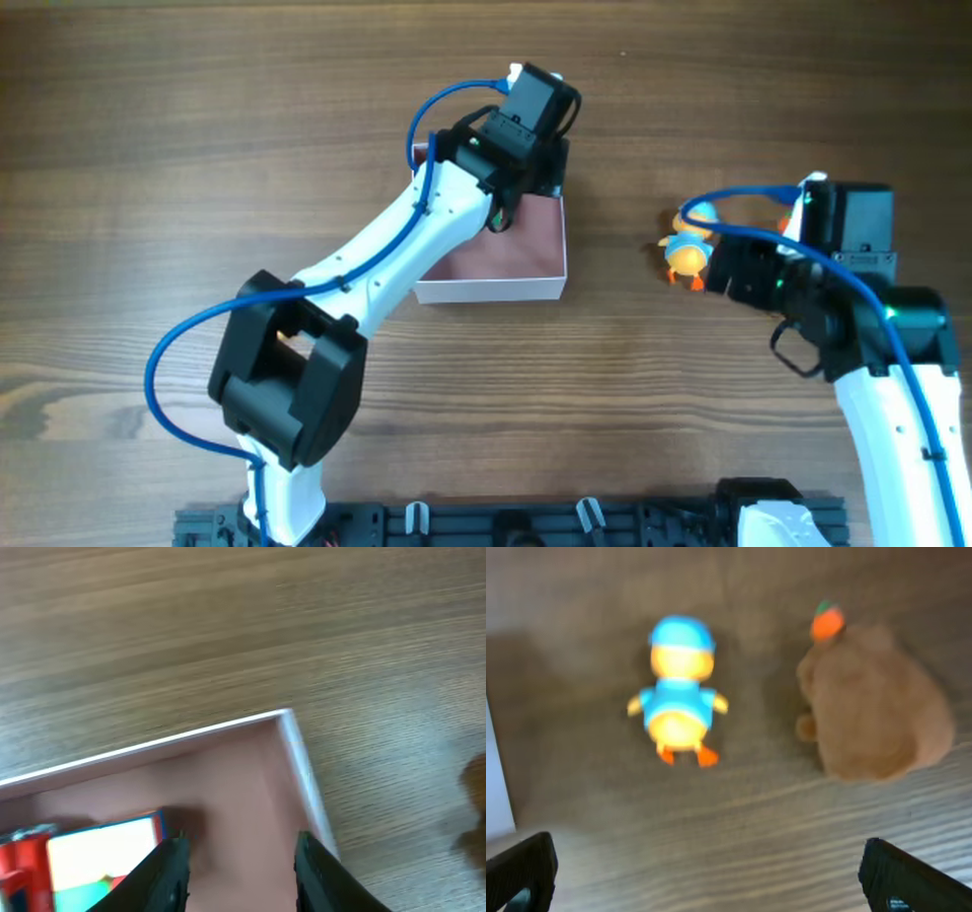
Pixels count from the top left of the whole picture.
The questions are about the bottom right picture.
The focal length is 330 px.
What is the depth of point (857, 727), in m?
0.20
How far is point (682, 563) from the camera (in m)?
0.30
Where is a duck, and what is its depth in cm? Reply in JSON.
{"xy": [678, 690], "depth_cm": 25.3}
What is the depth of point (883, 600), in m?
0.28
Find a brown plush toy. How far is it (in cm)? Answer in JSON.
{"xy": [878, 704], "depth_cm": 19.5}
